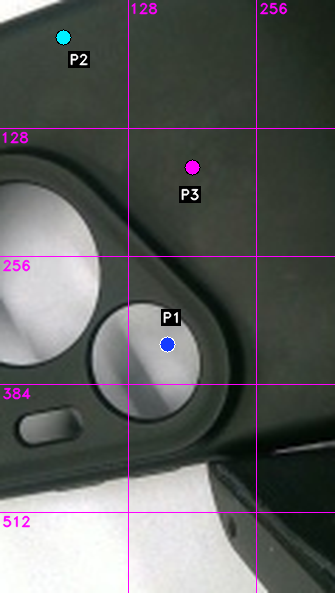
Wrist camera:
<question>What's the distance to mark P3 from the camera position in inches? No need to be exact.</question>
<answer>4</answer>
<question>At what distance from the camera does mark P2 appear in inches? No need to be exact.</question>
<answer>4</answer>
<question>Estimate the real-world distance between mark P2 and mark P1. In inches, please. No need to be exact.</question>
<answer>2</answer>
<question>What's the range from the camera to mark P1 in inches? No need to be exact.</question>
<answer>4</answer>
